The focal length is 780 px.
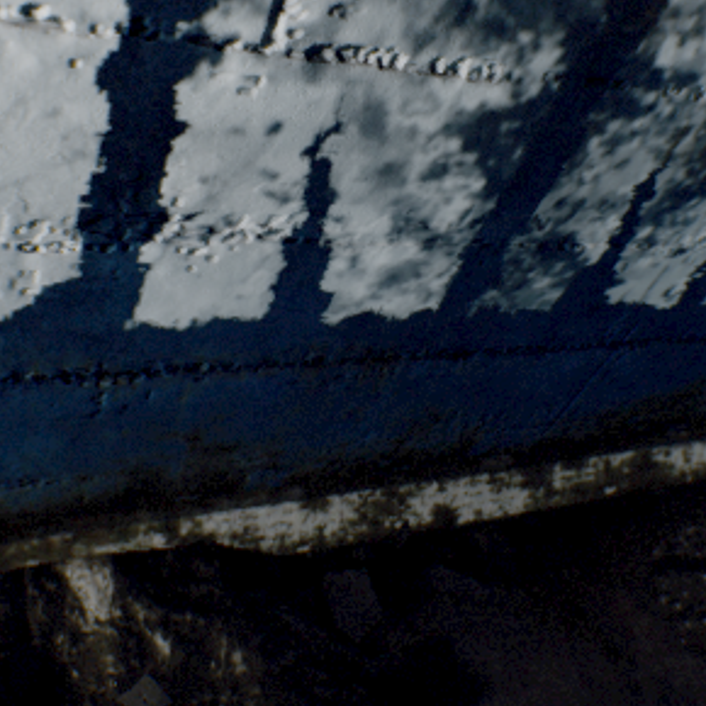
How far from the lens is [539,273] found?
4.73ft

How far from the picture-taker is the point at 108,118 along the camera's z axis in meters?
0.89

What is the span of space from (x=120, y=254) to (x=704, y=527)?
195 centimetres

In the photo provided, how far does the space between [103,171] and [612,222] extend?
0.89 metres

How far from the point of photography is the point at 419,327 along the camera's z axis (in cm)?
146

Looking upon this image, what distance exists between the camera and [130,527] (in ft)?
5.49

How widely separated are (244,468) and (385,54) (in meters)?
1.00

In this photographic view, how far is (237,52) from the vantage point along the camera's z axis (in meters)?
0.87

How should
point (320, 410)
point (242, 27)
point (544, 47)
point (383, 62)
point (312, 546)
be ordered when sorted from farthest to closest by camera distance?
point (312, 546), point (320, 410), point (544, 47), point (383, 62), point (242, 27)

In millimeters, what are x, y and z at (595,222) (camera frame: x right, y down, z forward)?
(431, -238, 1366)

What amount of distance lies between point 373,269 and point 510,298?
33 cm

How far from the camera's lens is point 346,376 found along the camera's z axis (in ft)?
4.98

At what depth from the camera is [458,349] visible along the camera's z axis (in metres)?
1.57

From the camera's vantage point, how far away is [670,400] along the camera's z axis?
212 centimetres

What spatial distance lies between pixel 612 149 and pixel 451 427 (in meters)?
0.81

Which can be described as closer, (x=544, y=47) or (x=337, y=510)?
(x=544, y=47)

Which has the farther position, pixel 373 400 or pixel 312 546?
pixel 312 546

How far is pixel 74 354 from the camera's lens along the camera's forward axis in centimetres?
122

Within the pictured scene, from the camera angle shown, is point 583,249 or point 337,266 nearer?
point 337,266

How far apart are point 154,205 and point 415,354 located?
2.19 feet

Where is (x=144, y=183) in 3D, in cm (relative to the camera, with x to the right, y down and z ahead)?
(-27, -22, 99)

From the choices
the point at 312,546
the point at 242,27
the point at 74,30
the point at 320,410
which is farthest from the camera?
the point at 312,546

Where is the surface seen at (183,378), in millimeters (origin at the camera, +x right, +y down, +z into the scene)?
(-289, 33, 1359)
